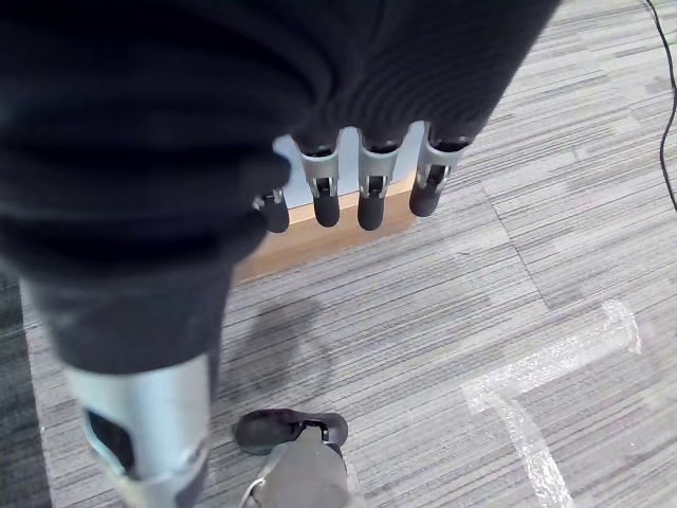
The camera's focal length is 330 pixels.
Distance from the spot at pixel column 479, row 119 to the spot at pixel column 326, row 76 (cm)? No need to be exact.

6 centimeters

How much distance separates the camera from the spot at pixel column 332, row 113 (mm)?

86 millimeters

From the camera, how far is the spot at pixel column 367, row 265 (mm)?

633 millimeters

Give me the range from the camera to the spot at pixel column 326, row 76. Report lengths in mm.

65 millimeters

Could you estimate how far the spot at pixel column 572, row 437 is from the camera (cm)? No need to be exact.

56 centimeters

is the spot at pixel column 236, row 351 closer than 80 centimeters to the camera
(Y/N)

Y

